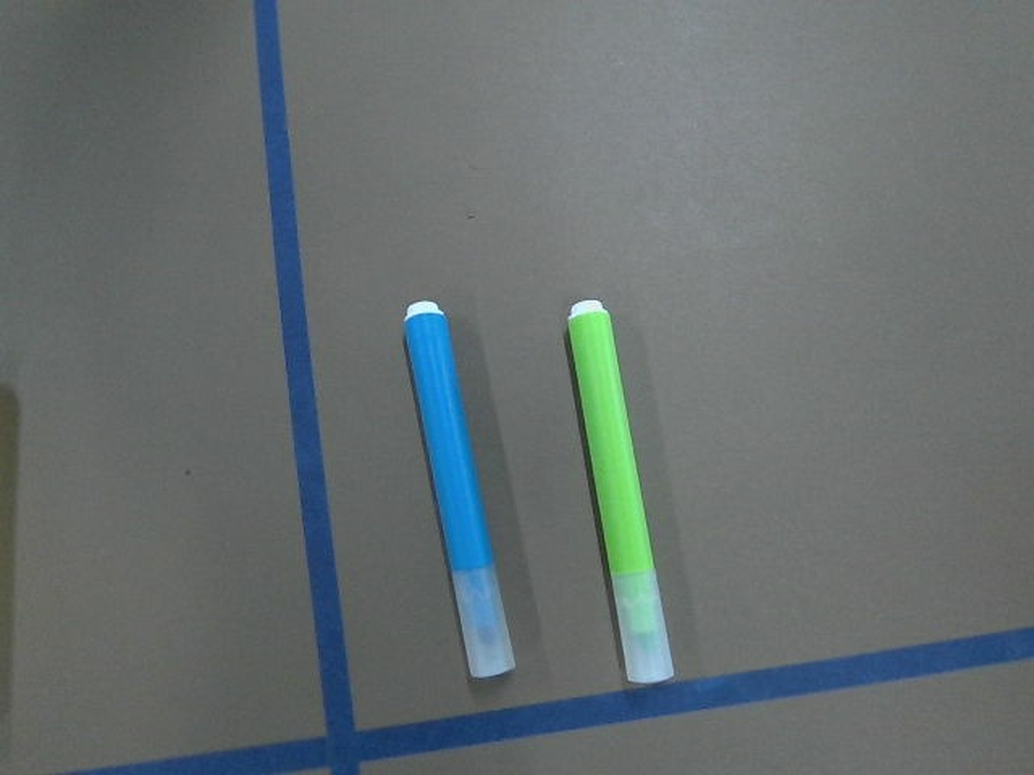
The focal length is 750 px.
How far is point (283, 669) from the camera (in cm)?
26.3
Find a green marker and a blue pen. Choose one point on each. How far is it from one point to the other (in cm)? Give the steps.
Green marker: pixel (616, 475), depth ≈ 25.9 cm
Blue pen: pixel (454, 472), depth ≈ 26.1 cm
Difference in the image plane ≈ 5.6 cm
Depth difference = 26.1 - 25.9 = 0.2 cm
Distance = √(difference in the image plane² + depth difference²) = √(5.6² + 0.2²) = 5.6 cm
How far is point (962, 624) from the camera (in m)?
0.26
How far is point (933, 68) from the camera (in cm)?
29.8
